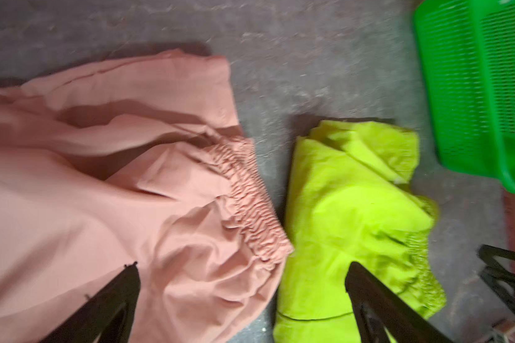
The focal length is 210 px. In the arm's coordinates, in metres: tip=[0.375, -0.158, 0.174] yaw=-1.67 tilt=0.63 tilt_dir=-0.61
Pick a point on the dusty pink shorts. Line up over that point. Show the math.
Dusty pink shorts: at (101, 161)
Where the gripper would land: (200, 220)
Error right in the image: about -0.089 m
Error up in the image: about 0.054 m
Image right, in the arm's axes = (cos(yaw), sin(yaw)) = (cos(-1.67), sin(-1.67)) = (-0.099, -0.995)
Image up, in the arm's axes = (-sin(yaw), cos(yaw)) = (0.995, -0.099)
Move = error right * image right + error up * image up = -0.089 * (-0.099, -0.995) + 0.054 * (0.995, -0.099) = (0.063, 0.083) m
Target = tip + move = (0.375, -0.158) + (0.063, 0.083) = (0.438, -0.075) m
Length of the move = sqrt(0.063^2 + 0.083^2) = 0.104 m
Already lined up (within 0.02 m)? 0.104 >= 0.02, so no
